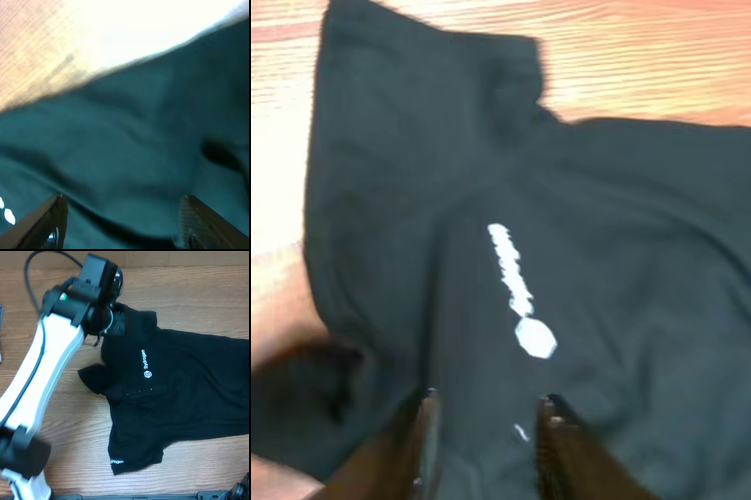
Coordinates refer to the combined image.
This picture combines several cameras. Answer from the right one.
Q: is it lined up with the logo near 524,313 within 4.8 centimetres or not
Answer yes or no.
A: No.
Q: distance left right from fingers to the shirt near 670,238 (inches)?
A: Right 5.7 inches.
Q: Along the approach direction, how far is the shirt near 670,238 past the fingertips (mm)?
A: 257 millimetres.
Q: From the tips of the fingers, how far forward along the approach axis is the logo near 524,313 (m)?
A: 0.203 metres.
